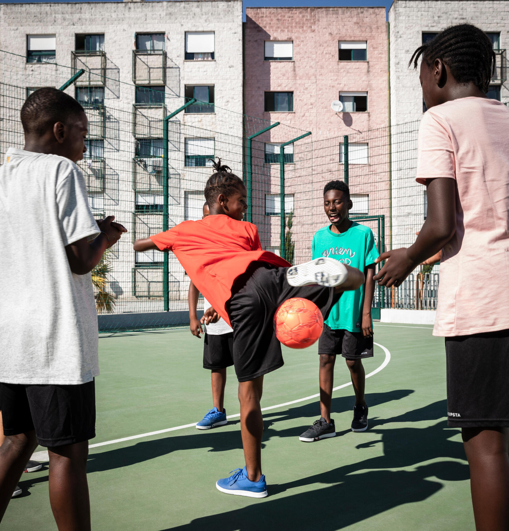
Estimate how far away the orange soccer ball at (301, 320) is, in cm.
239.8
